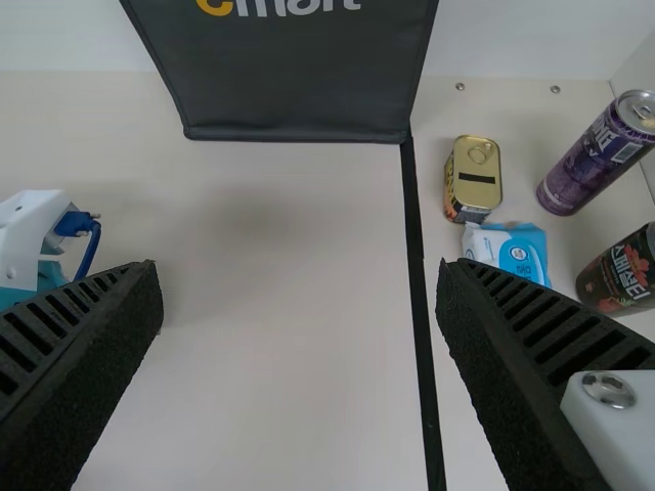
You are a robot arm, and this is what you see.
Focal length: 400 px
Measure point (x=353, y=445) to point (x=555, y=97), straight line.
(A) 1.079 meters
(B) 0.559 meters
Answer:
B
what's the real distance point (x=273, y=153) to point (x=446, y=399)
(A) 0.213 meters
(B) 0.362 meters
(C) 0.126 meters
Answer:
B
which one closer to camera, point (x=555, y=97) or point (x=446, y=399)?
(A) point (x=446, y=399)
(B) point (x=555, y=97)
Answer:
A
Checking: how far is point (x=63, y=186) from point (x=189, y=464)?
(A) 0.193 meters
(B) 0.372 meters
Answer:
B
